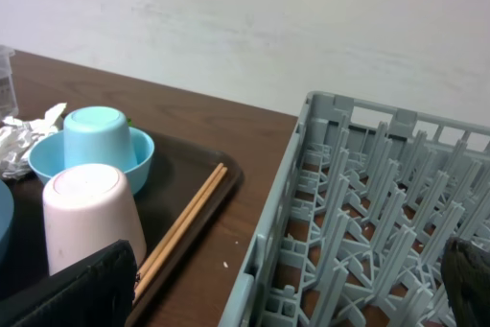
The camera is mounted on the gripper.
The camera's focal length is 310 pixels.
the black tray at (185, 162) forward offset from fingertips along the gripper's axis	302 mm
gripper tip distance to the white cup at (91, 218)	181 mm
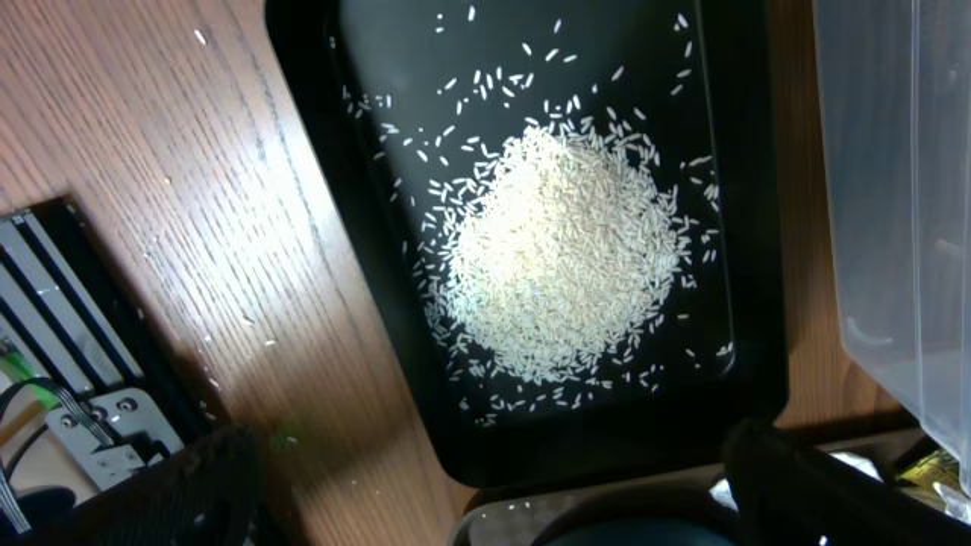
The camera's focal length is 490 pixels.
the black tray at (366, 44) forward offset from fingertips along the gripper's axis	178 mm
